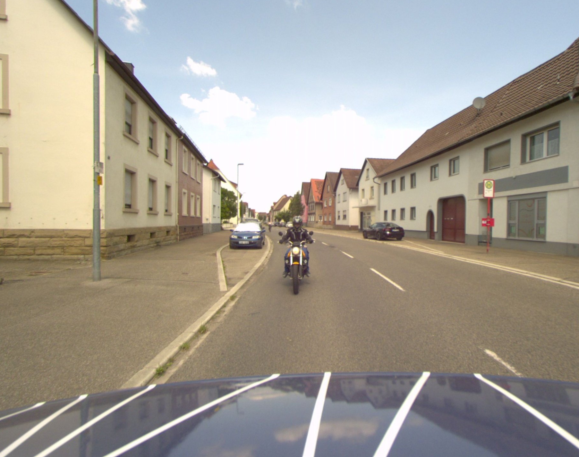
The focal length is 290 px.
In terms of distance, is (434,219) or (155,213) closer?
(155,213)

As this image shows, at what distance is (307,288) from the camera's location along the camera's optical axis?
7.29 m

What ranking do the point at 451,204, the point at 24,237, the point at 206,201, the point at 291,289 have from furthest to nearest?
the point at 206,201 → the point at 451,204 → the point at 24,237 → the point at 291,289

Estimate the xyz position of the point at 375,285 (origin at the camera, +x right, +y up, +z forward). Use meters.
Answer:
(2.22, -1.43, 7.14)

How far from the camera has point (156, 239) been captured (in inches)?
619

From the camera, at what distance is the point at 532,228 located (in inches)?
445

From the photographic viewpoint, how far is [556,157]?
10.1m

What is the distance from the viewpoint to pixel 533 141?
11.7m

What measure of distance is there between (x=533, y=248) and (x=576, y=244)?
189 centimetres

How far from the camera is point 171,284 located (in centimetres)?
782

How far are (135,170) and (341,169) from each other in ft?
115

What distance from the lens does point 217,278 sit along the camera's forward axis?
29.1ft

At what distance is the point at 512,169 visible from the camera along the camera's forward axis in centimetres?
1230

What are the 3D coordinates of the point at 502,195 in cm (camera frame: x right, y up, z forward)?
(1048, 160, 1293)

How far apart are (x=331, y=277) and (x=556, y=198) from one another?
9736 mm

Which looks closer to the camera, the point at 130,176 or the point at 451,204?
the point at 130,176

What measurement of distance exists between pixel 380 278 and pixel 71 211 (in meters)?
10.1

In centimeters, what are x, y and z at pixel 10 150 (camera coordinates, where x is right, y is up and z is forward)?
(-849, 241, 1035)

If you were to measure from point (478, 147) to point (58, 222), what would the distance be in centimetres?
1878

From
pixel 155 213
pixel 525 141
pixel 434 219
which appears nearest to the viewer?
pixel 525 141

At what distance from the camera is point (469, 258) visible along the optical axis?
34.9 feet

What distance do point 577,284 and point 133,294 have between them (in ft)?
32.8

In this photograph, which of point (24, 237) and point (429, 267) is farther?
point (24, 237)
